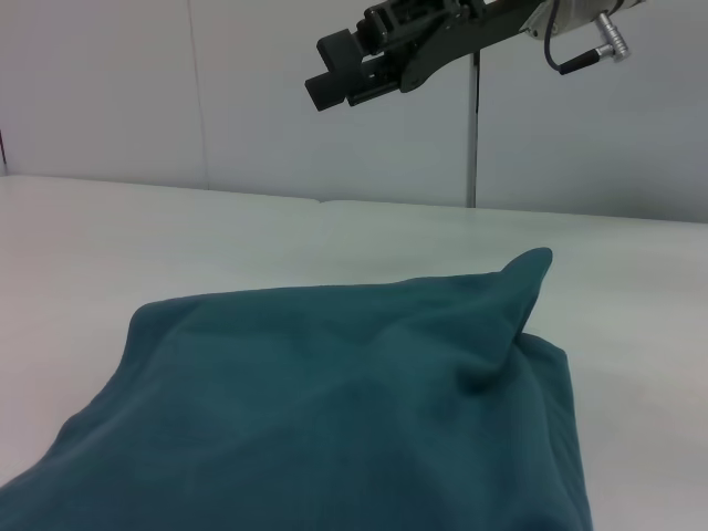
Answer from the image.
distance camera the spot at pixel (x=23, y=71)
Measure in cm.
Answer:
102.3 centimetres
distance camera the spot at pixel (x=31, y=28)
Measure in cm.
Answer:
99.3 centimetres
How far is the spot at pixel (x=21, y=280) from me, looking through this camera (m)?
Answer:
0.595 metres
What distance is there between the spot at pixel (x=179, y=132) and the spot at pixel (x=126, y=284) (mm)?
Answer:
435 millimetres
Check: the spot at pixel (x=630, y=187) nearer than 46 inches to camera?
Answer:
yes
